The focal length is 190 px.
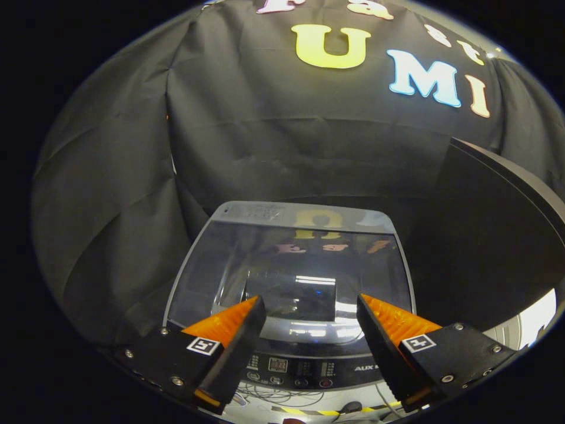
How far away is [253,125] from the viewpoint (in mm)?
659

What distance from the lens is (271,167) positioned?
75.4cm

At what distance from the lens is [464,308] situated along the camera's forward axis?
155 mm

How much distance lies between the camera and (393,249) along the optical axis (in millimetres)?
256

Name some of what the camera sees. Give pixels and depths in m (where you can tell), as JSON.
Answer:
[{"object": "top-loading washing machine", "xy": [193, 259], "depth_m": 0.299}, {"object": "yellow-black striped tape", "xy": [313, 412]}, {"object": "large dark curved panel", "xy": [497, 235]}, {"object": "control panel", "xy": [296, 368]}]

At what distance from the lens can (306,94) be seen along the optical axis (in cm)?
60.0

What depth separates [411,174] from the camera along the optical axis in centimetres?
72.1

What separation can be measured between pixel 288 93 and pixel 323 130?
222 mm

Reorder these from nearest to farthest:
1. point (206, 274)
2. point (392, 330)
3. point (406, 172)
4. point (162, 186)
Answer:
point (392, 330)
point (206, 274)
point (162, 186)
point (406, 172)

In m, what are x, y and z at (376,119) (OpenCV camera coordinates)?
(0.360, -0.435, 0.625)

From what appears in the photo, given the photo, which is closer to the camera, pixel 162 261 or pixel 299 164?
pixel 162 261

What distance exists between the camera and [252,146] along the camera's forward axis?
0.703 metres

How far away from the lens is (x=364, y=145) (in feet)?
2.266

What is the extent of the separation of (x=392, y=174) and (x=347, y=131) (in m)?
0.298

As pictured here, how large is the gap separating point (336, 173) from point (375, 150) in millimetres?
203

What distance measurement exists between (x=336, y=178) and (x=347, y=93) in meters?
0.415

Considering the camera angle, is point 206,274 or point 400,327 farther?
point 206,274

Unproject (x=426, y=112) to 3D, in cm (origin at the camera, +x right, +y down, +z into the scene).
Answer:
(59.3, -51.4, 54.8)
